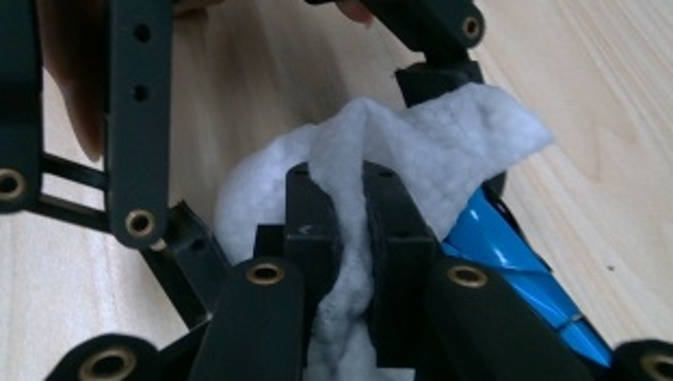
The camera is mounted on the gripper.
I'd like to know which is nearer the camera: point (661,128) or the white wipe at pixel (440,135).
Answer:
The white wipe at pixel (440,135), it seems.
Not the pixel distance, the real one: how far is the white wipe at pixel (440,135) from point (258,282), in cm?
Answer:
Close to 5.0 cm.
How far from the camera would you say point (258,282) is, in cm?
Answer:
The camera is 6.5 cm from point (258,282).
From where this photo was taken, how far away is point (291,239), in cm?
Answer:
Depth: 7.0 cm.
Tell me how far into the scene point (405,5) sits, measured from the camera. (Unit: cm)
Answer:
Its depth is about 11.0 cm.
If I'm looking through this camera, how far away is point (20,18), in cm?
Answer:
It's roughly 6.5 cm from the lens.
